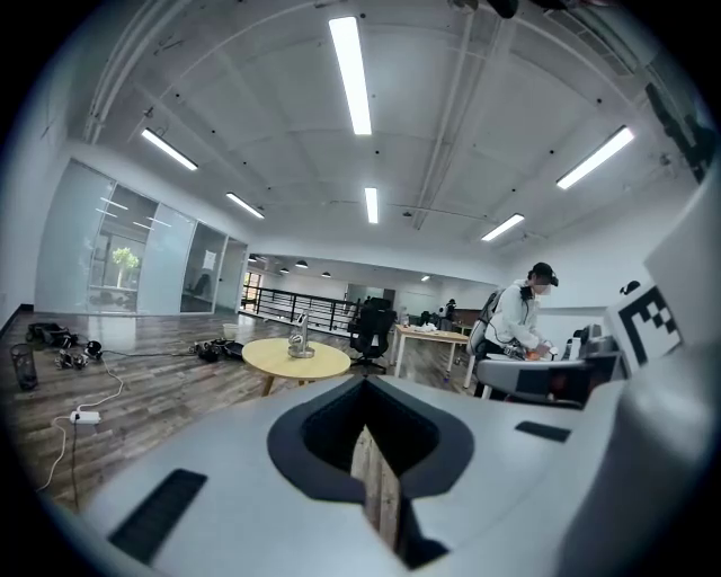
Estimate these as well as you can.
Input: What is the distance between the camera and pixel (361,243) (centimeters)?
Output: It's about 472.8 centimeters away.
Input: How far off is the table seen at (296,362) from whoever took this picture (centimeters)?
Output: Roughly 79.7 centimeters from the viewpoint.
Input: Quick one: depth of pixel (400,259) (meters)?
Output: Close to 4.572 meters.
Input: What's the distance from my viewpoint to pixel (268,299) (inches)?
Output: 217.2 inches from the camera.
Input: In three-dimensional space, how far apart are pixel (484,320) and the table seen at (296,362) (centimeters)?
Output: Roughly 171.3 centimeters.
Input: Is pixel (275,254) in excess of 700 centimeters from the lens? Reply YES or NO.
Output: NO
